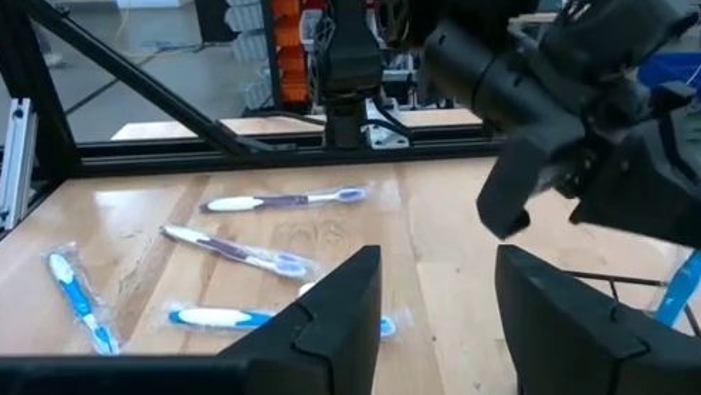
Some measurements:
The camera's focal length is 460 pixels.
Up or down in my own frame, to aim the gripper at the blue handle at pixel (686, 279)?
Move down.
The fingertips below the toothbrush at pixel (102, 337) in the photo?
No.
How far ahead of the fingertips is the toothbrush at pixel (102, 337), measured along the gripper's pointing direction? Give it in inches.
Estimated 7.1 in.
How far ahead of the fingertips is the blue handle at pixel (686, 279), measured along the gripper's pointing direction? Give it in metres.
0.109 m more.
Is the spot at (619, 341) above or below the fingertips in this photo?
The spot at (619, 341) appears below the fingertips in the photo.
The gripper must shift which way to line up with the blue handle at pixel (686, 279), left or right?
Looks like right.
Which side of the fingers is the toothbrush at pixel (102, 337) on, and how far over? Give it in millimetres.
I'd say 229 mm left.
